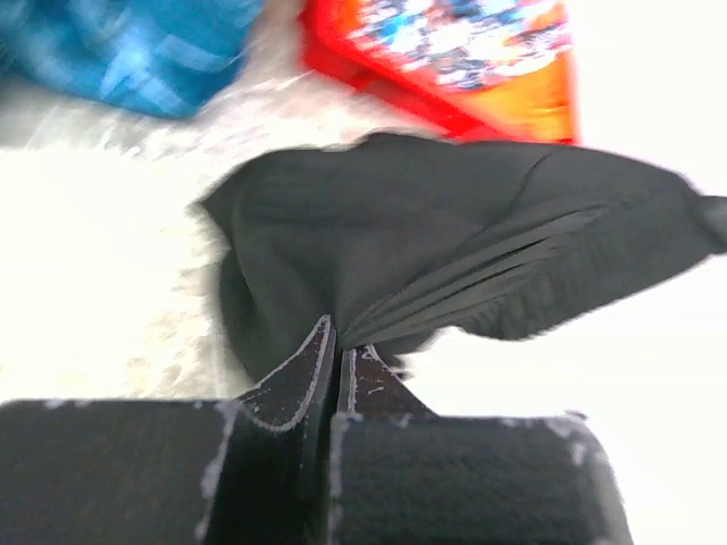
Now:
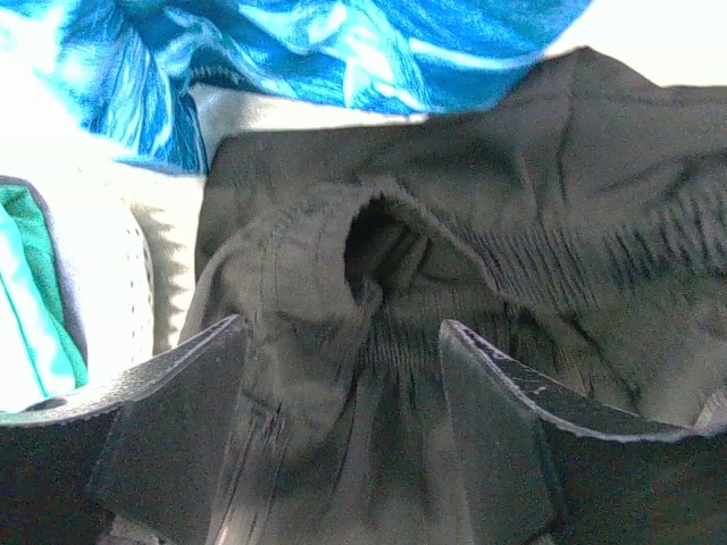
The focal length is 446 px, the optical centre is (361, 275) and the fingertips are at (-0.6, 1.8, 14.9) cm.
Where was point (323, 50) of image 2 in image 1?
[109, 40]
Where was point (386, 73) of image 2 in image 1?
[140, 68]
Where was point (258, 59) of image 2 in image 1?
[56, 34]
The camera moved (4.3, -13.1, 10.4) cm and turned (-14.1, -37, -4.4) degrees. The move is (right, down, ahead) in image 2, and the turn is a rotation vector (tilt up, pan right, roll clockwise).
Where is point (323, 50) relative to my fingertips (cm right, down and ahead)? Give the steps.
Same point in image 1: (109, 40)
Lens distortion: small
Corrected for the turn = (109, 40) rotated by (14.1, 37, 4.4) degrees = (430, -91)
Shift in y = -91 - 50 = -141 px
Pixels from centre = -91 - 275 = -366 px
Depth = (focal length × move down - pixels from centre × move ahead) / shift = (446 × (-13.1) - (-366) × 10.4) / (-141) = (-5842.6 - (-3806.4)) / (-141) = -2036.2 / (-141) = 14.4 cm
Right of the camera = (x - centre x) × depth / focal length = (323 - 361) × 14.4 / 446 = -1.2 cm
Down from the camera = (y - centre y) × depth / focal length = (50 - 275) × 14.4 / 446 = -7.3 cm
From the fingertips = (right, down, depth) - fingertips = (-1.2, -7.3, 14.4) - (-0.6, 1.8, 14.9) = (-0.6, -9.1, -0.5) cm
Is that point where the fingertips would close? no
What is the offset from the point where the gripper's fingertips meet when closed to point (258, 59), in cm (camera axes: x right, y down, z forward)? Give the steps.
Same point in image 1: (56, 34)
Lens distortion: small
Corrected for the turn = (56, 34) rotated by (14.1, 37, 4.4) degrees = (385, -81)
Shift in y = -81 - 59 = -140 px
Pixels from centre = -81 - 275 = -356 px
Depth = (focal length × move down - pixels from centre × move ahead) / shift = (446 × (-13.1) - (-356) × 10.4) / (-140) = (-5842.6 - (-3702.4)) / (-140) = -2140.2 / (-140) = 15.3 cm
Right of the camera = (x - centre x) × depth / focal length = (258 - 361) × 15.3 / 446 = -3.5 cm
Down from the camera = (y - centre y) × depth / focal length = (59 - 275) × 15.3 / 446 = -7.4 cm
From the fingertips = (right, down, depth) - fingertips = (-3.5, -7.4, 15.3) - (-0.6, 1.8, 14.9) = (-2.9, -9.2, 0.4) cm
Is that point where the fingertips would close? no
